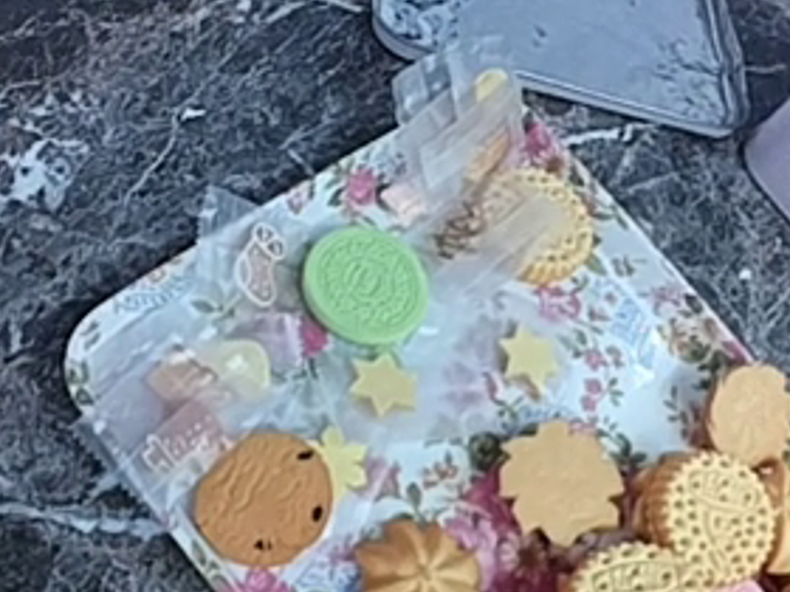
Query: Someone sees this photo directly on a screen. Which half, right or left, should they look at to find the small orange-brown cookie at (266,494)?
Result: Left
Query: Sweeping the brown flower cookie at (421,579) farther from the small orange-brown cookie at (266,494): fingers go on which side of the brown flower cookie at (421,579), left or right, in the camera view?
Result: Left
Query: Trimming the image from the top edge downward, which of the green round cookie at (365,288) or the brown flower cookie at (421,579) stays visible longer?
Result: The brown flower cookie
